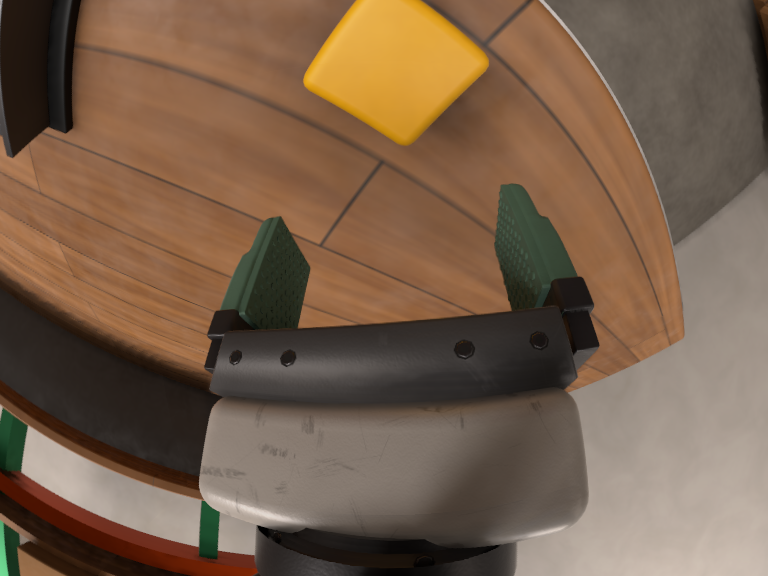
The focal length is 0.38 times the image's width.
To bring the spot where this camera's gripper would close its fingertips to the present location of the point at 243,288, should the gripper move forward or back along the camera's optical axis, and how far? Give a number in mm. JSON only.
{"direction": "back", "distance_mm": 31}

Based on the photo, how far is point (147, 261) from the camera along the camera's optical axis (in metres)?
0.26

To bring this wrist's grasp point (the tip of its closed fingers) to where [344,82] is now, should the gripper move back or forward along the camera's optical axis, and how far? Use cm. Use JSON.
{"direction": "back", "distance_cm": 3.5}

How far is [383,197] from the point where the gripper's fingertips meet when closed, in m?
0.09

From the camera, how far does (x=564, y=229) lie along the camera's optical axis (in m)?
0.22

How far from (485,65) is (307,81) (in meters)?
0.07

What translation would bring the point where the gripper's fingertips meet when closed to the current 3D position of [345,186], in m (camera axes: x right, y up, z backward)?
(-0.032, 0.046, -0.069)

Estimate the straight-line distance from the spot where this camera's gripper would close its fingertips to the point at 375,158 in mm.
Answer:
79

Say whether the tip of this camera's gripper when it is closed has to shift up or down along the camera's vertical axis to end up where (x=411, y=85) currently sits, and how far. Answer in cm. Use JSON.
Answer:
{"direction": "up", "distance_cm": 5.3}

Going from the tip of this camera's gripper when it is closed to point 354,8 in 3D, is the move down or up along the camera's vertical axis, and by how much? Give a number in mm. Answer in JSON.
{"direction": "up", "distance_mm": 74}

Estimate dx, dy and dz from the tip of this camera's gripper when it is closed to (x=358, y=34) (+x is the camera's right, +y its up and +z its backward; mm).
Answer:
(-13, 66, 52)

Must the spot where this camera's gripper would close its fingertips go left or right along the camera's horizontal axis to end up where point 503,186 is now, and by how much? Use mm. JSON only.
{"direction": "right", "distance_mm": 44}

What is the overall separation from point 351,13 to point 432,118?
0.06 m

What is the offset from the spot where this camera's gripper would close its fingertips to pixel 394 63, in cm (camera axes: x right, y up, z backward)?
(0.0, 5.9, 4.2)

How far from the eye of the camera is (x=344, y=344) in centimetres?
6.9

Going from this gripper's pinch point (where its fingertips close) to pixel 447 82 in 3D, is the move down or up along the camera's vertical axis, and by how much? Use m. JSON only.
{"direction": "up", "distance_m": 0.054}

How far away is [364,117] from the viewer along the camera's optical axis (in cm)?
10.7

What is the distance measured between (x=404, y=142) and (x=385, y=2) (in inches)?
2.46

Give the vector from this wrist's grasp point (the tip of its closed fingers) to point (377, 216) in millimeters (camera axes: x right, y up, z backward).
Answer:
(-9, 29, -92)

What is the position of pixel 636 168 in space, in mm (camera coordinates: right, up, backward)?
(204, 97, -156)
